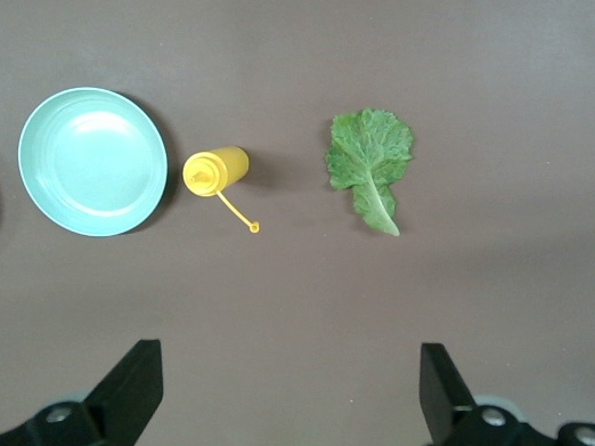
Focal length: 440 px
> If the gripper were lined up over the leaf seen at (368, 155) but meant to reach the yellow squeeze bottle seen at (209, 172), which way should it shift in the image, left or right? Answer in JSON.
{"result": "left"}
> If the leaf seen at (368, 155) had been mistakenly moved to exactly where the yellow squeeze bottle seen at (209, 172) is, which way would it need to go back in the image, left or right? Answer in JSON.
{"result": "right"}
